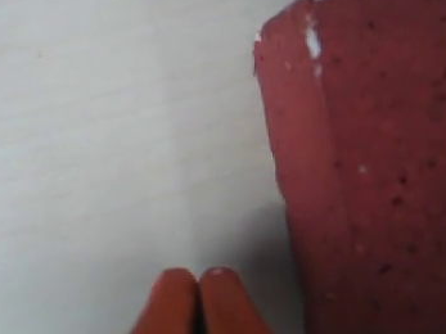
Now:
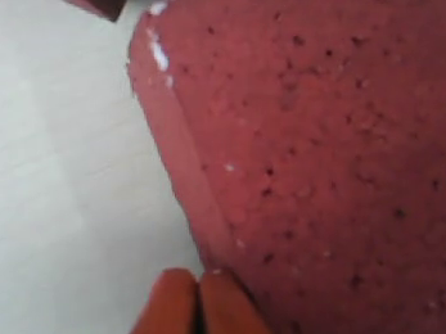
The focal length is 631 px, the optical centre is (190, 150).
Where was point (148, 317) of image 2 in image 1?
on the gripper
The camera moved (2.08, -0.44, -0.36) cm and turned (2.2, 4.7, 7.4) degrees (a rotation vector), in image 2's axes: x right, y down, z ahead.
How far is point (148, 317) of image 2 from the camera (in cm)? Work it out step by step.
In image 1: it moves with the camera, so can't triangulate
Depth by eye ≈ 9.6 cm
